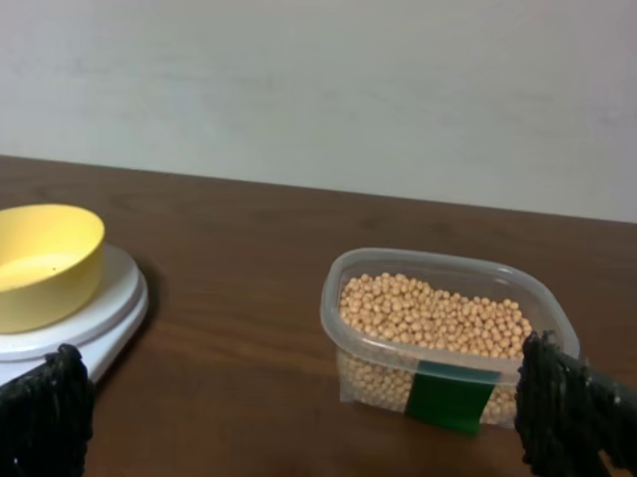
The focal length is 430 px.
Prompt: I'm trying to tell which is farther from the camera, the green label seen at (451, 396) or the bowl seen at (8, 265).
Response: The bowl is farther.

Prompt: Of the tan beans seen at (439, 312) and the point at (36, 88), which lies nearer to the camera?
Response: The tan beans seen at (439, 312) sits closer.

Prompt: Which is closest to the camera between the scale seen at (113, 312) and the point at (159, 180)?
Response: the scale seen at (113, 312)

